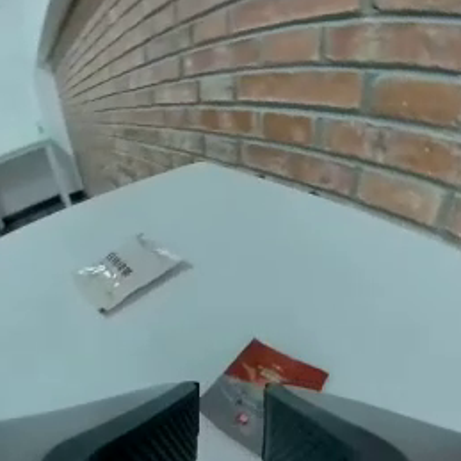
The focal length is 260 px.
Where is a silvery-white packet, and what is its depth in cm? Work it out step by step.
Position in the image: (129, 271)
Endpoints: (85, 297), (161, 248)
Apparent size = sqrt((161 - 85)^2 + (297 - 248)^2) = 90 px
True size ≈ 9.4 cm
Depth = focal length * true size / apparent size = 260 * 9.4 / 90 = 27.2 cm
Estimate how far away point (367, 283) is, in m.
0.23
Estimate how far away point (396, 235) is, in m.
0.29
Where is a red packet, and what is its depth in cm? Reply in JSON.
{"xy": [274, 369], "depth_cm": 17.4}
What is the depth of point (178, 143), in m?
0.65
